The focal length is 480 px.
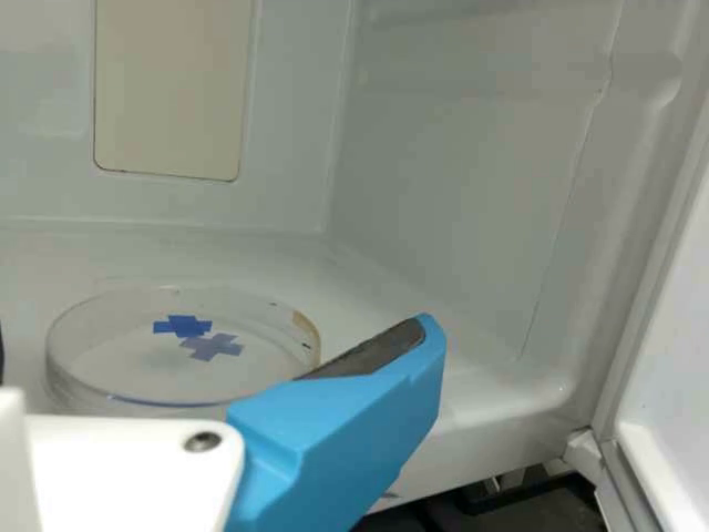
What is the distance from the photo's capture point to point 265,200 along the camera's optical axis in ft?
1.33

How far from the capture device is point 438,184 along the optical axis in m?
0.31

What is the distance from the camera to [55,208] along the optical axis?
0.34m

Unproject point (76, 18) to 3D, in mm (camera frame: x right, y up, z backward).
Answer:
(-180, 158, -312)

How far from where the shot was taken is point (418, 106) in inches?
12.83

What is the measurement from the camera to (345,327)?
0.850 feet

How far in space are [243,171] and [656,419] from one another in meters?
0.32

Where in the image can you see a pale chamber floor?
(382, 321)

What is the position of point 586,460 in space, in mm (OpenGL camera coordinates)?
(101, -87, -217)

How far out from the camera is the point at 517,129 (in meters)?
0.25

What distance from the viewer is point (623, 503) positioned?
0.18m

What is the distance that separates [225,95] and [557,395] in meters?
0.30

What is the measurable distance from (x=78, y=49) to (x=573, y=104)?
0.996 feet

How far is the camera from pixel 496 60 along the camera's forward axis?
26.8 centimetres

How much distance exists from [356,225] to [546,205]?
182 mm

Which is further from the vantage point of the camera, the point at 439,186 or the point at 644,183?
the point at 439,186

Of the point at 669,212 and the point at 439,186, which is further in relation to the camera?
the point at 439,186
